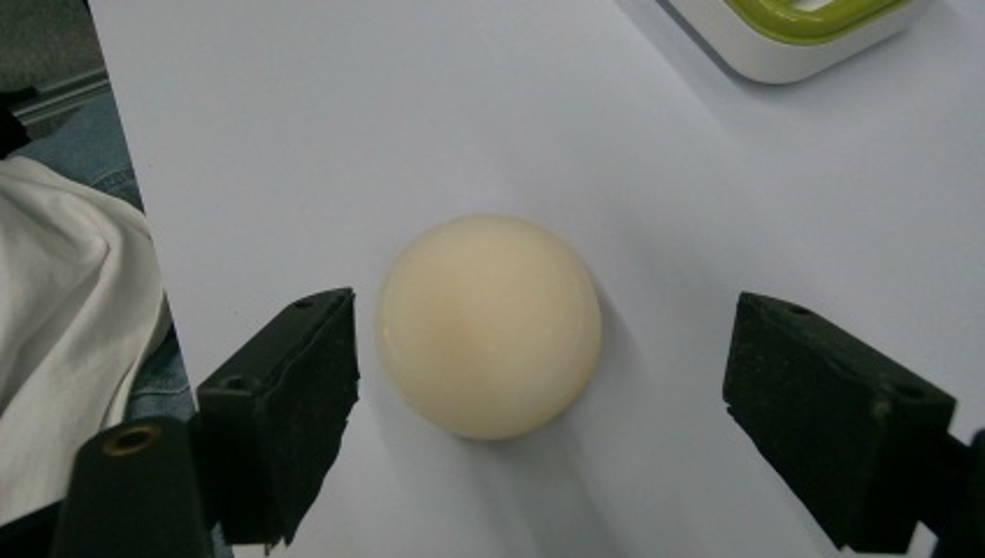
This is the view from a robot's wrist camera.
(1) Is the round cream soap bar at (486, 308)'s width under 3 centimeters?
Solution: no
